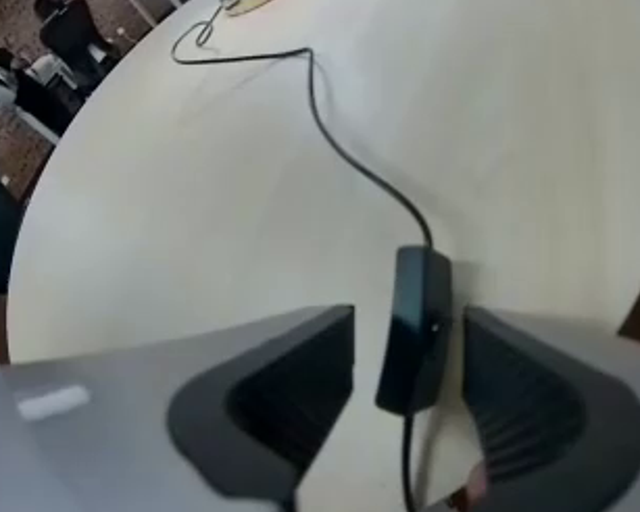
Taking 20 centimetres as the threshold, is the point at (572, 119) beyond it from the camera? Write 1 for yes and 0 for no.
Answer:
0
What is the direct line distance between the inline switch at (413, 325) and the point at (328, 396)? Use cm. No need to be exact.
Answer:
3
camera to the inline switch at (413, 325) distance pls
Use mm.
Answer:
104
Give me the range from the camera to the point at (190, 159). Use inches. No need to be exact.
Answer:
11
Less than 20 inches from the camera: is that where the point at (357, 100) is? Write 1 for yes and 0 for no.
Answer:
1
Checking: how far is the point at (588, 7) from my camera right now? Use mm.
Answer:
123
